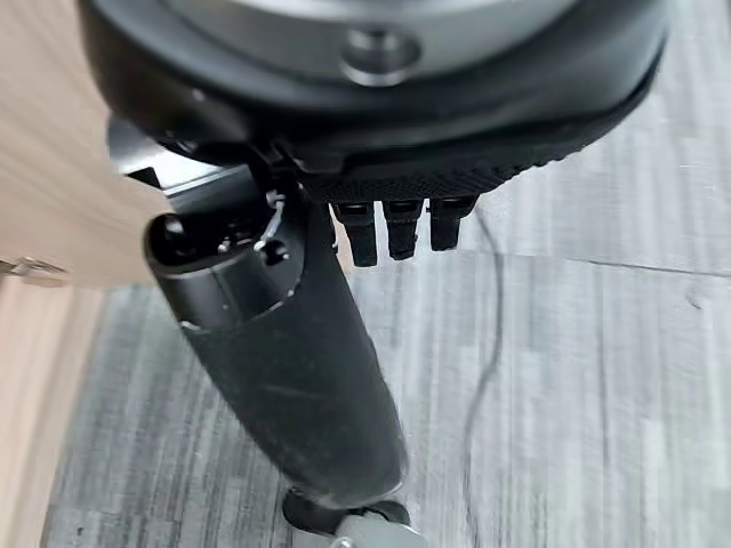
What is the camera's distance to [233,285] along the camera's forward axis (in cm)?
6.3

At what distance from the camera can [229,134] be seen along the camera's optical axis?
0.054 metres

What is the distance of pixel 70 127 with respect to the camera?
171 millimetres

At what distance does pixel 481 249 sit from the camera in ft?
1.897

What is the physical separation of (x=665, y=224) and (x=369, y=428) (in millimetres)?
706

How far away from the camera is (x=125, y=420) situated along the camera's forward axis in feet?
1.764

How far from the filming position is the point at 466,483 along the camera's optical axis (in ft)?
1.655

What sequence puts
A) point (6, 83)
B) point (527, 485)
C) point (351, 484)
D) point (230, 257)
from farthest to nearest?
point (527, 485) > point (6, 83) > point (351, 484) > point (230, 257)

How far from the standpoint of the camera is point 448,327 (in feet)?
1.813

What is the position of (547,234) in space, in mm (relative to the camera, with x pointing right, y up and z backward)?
(308, 84, -579)

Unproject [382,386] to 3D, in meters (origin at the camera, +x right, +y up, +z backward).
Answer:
(0.005, -0.029, -0.100)

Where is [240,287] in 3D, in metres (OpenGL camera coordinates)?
(-0.023, 0.000, -0.064)

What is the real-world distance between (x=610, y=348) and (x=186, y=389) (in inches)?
26.29

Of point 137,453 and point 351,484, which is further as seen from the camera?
point 137,453

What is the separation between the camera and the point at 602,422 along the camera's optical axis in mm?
516

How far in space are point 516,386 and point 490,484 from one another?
0.147 m

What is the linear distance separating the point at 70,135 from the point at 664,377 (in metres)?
0.735

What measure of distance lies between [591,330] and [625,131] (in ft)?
1.207

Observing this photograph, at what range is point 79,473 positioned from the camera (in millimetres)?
517

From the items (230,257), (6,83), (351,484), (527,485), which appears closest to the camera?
(230,257)

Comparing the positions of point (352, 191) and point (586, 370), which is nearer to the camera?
point (352, 191)

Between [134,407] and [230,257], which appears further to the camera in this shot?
[134,407]

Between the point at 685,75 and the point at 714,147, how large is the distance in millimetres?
155
